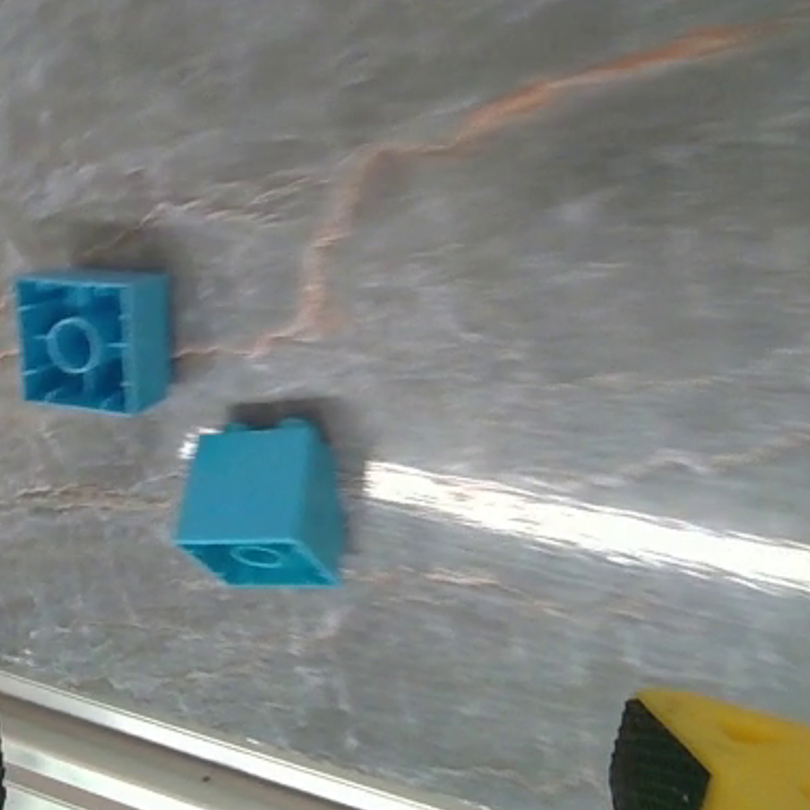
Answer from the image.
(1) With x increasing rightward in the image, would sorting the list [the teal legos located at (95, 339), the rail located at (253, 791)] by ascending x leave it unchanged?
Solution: yes
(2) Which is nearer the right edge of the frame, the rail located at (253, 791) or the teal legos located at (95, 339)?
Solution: the rail
